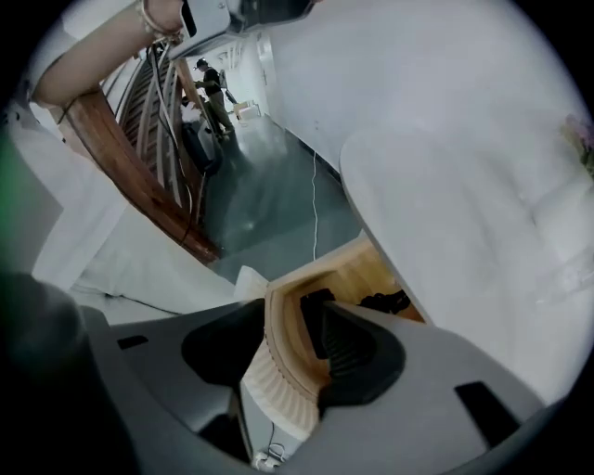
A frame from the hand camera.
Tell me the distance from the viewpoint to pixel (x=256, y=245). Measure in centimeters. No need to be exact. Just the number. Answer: 101
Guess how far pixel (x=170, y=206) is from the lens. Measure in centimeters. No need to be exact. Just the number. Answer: 55
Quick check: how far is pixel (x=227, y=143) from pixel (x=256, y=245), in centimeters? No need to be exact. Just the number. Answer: 235
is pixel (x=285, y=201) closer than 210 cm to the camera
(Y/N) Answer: Y
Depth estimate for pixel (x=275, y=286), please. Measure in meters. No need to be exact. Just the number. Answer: 0.23
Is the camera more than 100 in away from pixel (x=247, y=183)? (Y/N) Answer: N
